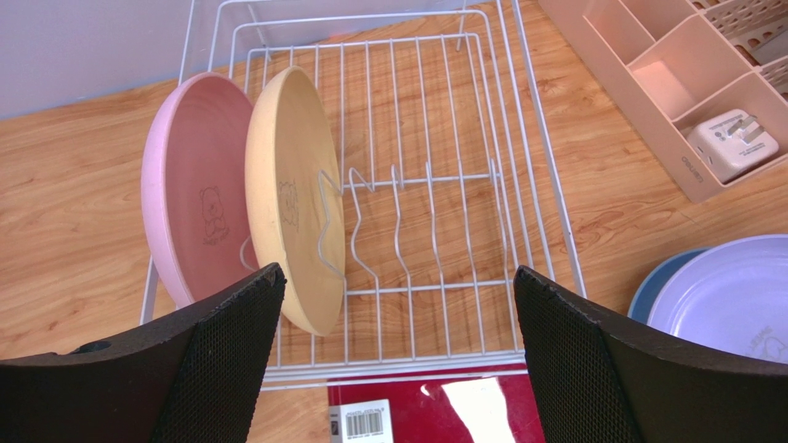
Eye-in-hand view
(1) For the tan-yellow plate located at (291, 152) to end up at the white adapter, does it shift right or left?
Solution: right
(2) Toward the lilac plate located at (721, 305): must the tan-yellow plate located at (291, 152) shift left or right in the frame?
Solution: right
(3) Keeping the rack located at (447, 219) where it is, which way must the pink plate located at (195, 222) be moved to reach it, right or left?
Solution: right
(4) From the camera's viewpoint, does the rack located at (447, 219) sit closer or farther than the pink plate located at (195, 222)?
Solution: farther
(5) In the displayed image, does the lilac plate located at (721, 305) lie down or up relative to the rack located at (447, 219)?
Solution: down
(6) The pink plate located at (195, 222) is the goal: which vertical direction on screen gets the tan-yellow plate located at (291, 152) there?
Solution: down
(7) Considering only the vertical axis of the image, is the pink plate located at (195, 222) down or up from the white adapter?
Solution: down
